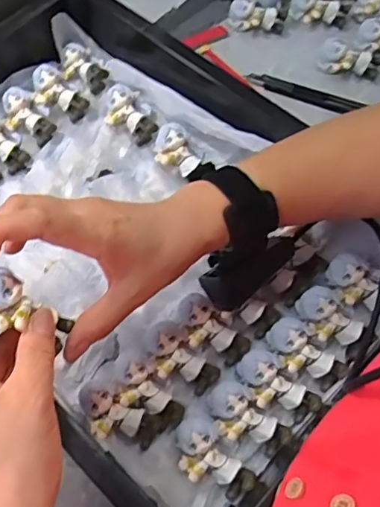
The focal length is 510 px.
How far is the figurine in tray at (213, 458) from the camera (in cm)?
36.8
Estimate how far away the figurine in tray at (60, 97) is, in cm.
52.2
